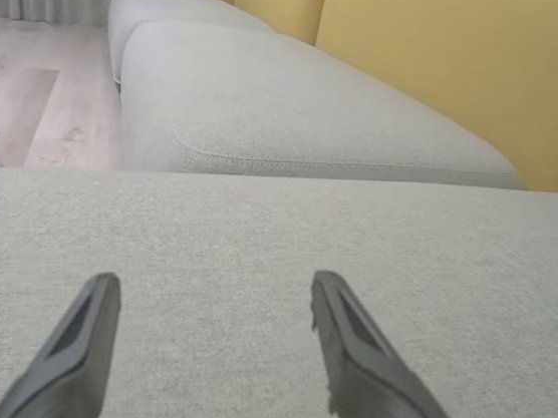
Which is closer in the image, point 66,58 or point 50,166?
point 50,166

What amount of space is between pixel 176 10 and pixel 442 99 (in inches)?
41.09

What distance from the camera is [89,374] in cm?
7.6

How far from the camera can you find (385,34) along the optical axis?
4.173 feet

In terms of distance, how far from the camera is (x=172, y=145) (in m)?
0.64

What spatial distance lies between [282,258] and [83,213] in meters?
0.14

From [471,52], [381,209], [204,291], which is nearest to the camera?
[204,291]

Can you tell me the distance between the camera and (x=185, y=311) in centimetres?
24.7

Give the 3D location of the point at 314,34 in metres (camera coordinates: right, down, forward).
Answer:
(0.113, -0.583, 1.717)

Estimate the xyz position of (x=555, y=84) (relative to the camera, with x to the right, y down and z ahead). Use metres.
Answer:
(0.412, -0.185, 0.802)

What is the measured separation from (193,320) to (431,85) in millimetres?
964

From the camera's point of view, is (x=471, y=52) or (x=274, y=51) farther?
(x=274, y=51)

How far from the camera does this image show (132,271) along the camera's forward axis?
10.58 inches

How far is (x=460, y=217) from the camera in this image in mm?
430

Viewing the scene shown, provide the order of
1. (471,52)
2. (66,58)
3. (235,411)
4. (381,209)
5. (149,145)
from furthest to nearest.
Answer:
(66,58), (471,52), (149,145), (381,209), (235,411)

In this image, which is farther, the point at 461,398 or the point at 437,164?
the point at 437,164

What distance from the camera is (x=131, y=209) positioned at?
34.0 centimetres

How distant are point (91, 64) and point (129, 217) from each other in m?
2.25

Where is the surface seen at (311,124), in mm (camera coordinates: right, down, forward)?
(43, -117, 709)

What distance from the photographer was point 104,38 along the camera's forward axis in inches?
116.91

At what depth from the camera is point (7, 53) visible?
2.27 m

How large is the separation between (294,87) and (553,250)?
0.53 m

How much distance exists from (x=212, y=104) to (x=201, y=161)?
0.467ft
